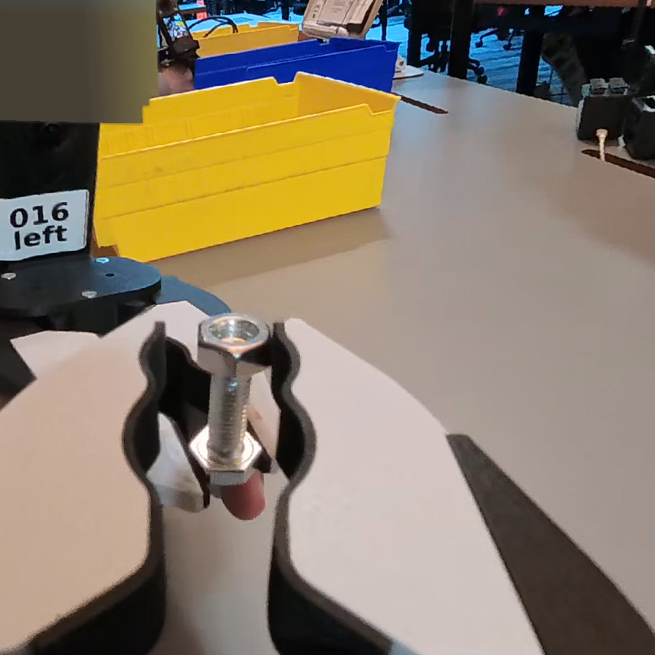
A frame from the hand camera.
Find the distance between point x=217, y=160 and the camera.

~52.3 cm.

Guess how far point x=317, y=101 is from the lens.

~71.4 cm.

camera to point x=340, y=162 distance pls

~58.7 cm.

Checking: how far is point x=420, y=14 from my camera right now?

~437.4 cm.

